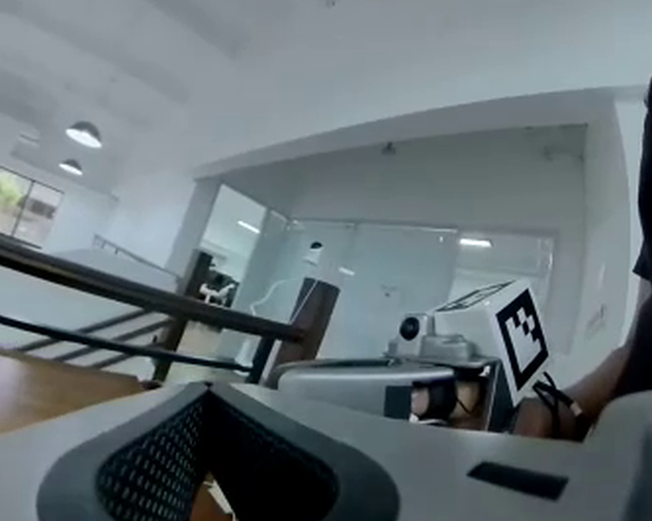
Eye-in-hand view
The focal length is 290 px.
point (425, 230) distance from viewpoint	138 inches
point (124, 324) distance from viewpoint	83 inches
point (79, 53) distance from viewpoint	106 inches
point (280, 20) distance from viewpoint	99 inches
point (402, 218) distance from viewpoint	139 inches
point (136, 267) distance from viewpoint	86 inches
